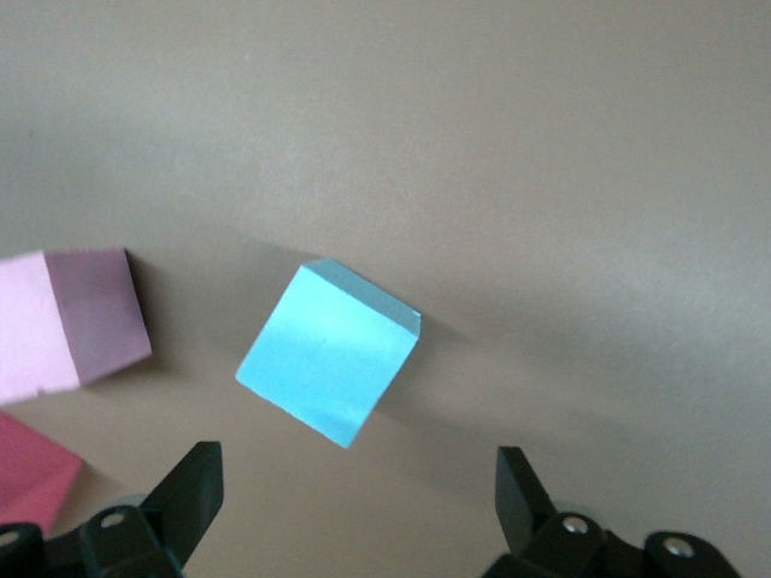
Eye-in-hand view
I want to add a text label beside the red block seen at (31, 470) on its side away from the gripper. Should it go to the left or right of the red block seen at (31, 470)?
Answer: left
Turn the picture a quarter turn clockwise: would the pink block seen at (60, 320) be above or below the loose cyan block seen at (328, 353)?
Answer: above
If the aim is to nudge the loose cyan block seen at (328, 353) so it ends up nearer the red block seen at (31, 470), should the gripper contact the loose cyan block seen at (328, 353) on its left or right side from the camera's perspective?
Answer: right
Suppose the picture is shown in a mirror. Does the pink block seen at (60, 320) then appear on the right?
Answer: yes
